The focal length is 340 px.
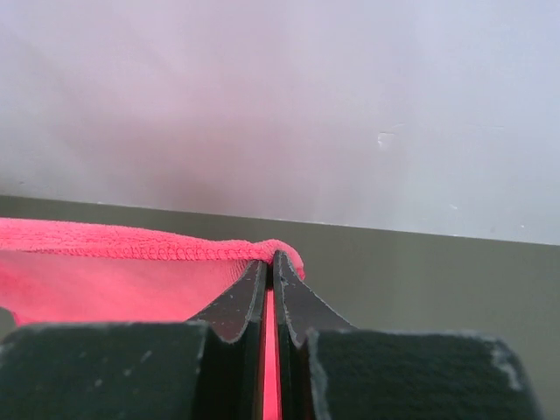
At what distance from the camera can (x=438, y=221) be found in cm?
40.8

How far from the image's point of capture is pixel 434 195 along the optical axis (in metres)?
0.363

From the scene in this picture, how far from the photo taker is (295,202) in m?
0.406

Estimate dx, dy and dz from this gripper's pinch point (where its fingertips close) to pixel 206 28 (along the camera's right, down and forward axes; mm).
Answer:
(-44, -141, 73)

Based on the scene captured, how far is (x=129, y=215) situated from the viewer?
45.5cm

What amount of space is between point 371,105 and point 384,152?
0.060 meters

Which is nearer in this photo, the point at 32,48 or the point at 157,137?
the point at 32,48

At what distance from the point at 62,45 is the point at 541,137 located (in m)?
0.374

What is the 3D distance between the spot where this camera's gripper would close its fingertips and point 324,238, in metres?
0.293

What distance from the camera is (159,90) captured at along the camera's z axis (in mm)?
274

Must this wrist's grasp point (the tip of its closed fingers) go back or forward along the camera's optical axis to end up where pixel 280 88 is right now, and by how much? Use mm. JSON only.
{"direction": "forward", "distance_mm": 112}

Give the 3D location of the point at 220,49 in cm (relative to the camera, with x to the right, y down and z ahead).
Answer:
(-4.1, -11.3, 23.5)

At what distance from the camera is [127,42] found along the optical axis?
0.237 m

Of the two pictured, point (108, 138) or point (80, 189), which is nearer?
point (108, 138)

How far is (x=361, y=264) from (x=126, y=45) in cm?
32.9

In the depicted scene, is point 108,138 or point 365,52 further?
point 108,138

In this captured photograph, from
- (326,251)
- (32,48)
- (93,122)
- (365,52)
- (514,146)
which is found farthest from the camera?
(326,251)

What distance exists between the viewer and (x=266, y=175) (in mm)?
365

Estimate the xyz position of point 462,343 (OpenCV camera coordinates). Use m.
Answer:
(0.018, 0.013, 0.033)

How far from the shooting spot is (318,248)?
42.9cm

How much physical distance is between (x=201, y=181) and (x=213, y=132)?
0.295ft

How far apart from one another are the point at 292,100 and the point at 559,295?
15.34 inches

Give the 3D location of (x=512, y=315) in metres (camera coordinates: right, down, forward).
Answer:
(0.266, 0.117, 0.387)

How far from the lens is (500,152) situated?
0.966 feet

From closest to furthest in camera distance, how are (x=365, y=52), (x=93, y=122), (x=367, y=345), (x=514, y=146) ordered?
(x=367, y=345) → (x=365, y=52) → (x=514, y=146) → (x=93, y=122)

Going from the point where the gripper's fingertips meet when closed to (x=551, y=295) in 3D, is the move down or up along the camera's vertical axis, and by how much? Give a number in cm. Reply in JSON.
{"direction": "down", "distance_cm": 7.7}

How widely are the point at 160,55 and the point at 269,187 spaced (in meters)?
0.180
